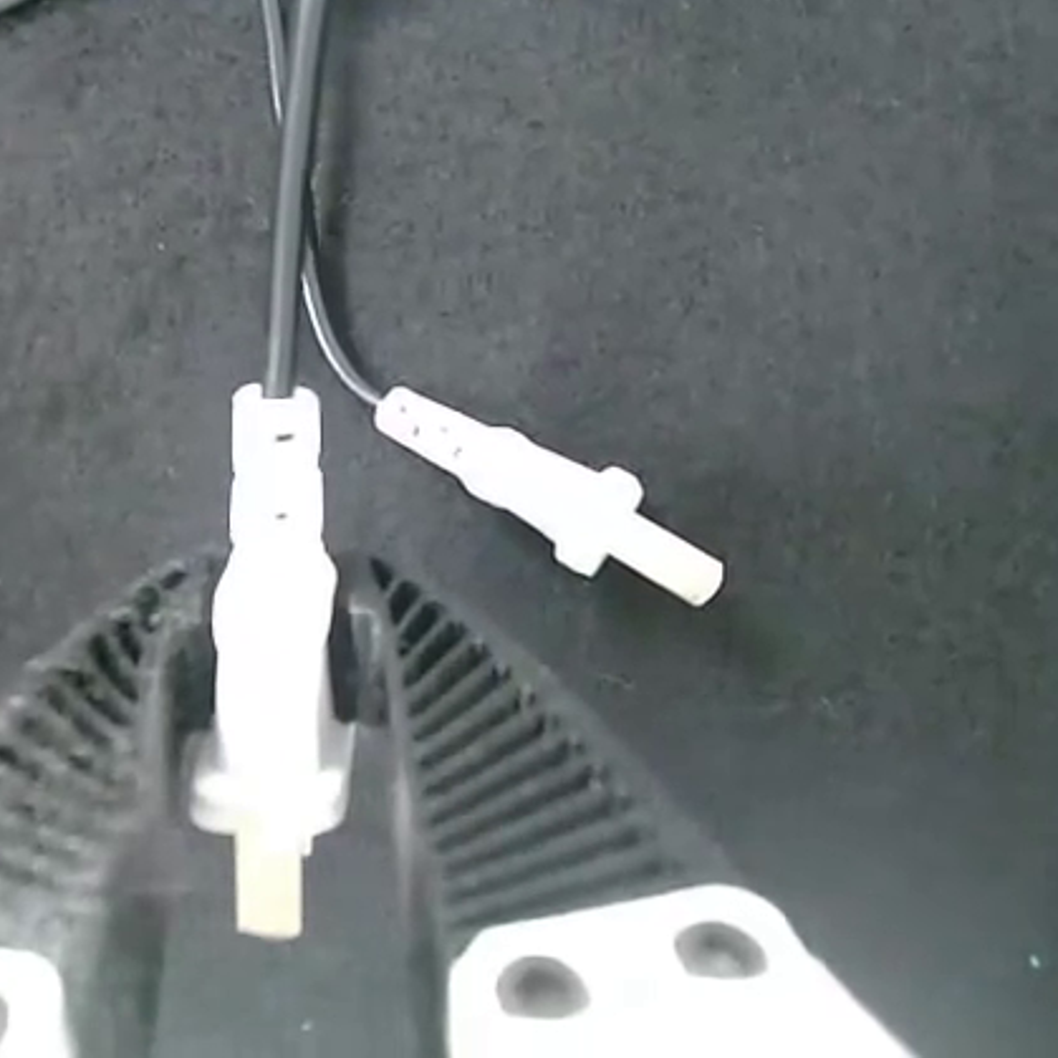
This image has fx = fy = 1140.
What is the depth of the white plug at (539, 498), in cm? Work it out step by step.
Real size ≈ 4.7 cm
Opposite edges: (412, 451), (719, 566)
Apparent size = √((719 − 412)² + (566 − 451)²) = 328 px
Depth = focal length × real size / apparent size = 1140 × 4.7 / 328 = 16.3 cm
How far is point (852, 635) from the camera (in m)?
0.162
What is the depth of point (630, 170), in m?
0.175
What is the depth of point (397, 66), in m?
0.181
